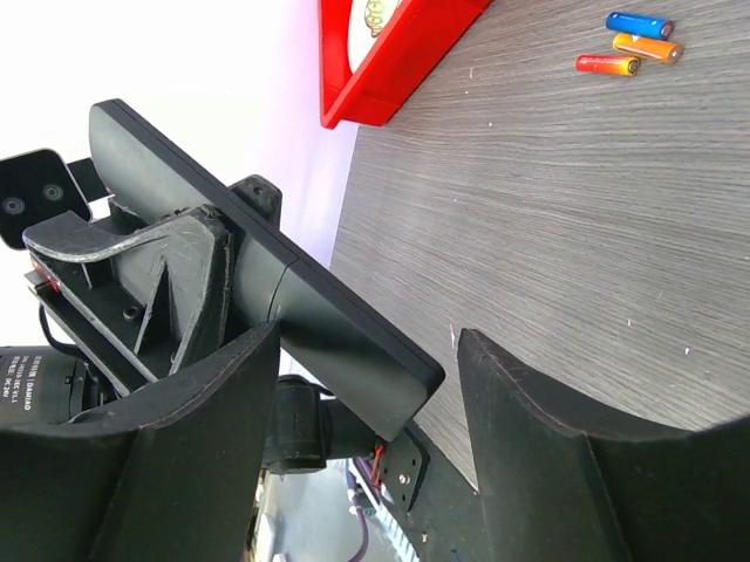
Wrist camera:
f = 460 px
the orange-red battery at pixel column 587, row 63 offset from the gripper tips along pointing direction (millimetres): 217
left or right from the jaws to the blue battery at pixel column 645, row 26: right
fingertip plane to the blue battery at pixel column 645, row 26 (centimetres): 20.0
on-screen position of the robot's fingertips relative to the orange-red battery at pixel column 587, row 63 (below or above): below
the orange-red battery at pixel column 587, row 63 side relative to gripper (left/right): right
